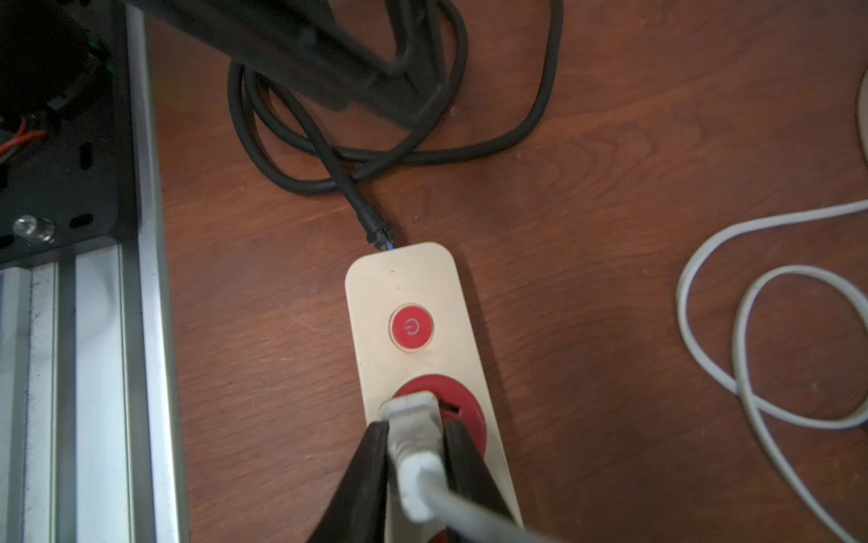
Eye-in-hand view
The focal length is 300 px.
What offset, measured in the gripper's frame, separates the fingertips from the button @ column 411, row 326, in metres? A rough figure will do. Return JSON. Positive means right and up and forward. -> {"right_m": 0.00, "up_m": 0.02, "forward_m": 0.03}
